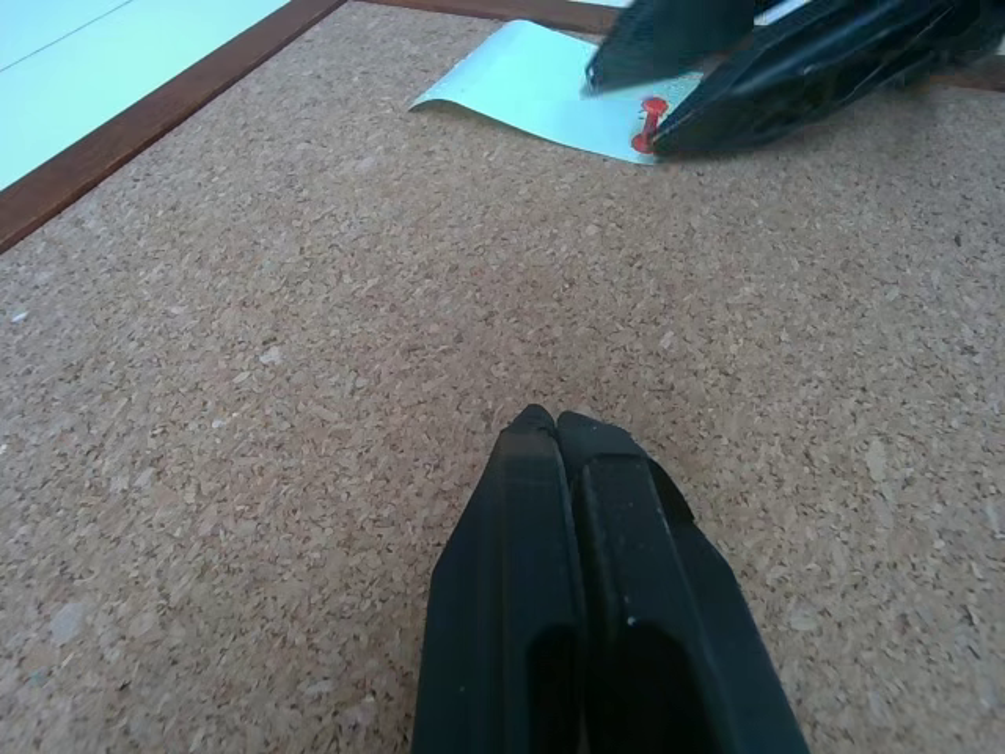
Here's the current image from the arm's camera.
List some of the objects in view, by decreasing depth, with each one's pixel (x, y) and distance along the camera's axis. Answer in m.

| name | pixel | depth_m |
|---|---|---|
| light blue paper | [529, 77] | 0.183 |
| red push pin | [654, 107] | 0.159 |
| cork board | [256, 379] | 0.116 |

